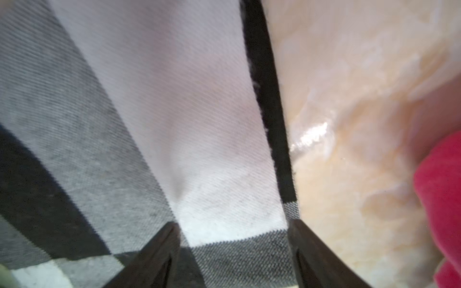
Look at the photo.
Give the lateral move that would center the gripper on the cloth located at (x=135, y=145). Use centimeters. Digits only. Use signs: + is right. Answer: -6.2
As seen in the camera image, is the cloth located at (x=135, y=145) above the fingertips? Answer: yes
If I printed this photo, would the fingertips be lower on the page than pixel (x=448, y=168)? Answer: yes
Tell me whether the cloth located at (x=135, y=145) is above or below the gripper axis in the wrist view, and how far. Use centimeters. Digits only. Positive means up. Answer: +4.0
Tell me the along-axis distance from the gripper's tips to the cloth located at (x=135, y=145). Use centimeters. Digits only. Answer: 3.0
